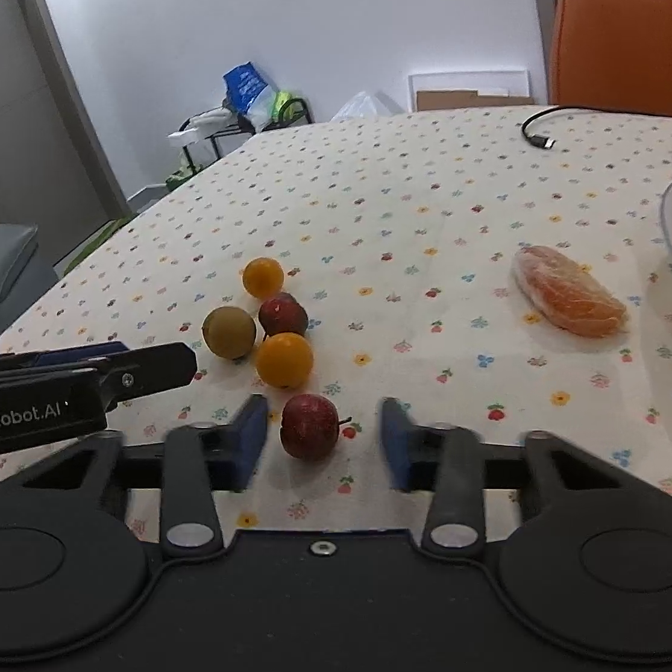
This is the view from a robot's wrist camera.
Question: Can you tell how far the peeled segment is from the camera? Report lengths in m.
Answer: 0.17m.

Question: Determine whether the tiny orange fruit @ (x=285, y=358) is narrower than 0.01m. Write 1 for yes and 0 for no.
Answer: 0

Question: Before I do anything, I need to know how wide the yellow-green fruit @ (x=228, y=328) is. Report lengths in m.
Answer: 0.03m.

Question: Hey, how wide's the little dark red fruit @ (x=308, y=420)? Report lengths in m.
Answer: 0.02m.

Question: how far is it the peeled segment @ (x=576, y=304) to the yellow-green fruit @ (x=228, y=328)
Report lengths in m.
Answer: 0.16m.

